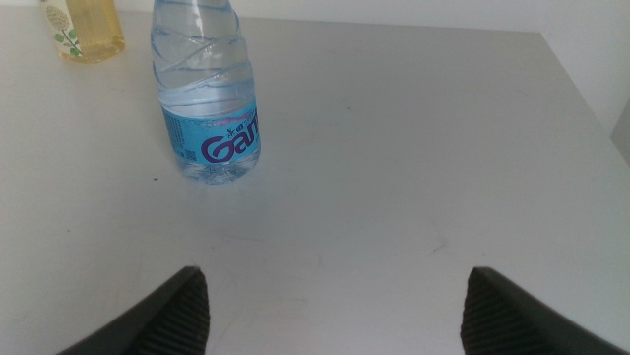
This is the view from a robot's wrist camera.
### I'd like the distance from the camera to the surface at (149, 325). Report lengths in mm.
Maybe 84 mm.

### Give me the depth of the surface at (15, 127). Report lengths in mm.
Its depth is about 399 mm.

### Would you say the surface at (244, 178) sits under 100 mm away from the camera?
Nope

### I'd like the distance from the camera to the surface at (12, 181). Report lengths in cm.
That's 34.1 cm.

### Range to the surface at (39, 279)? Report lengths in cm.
27.3 cm.

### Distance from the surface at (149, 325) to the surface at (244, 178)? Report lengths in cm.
Around 26.7 cm, point to point.

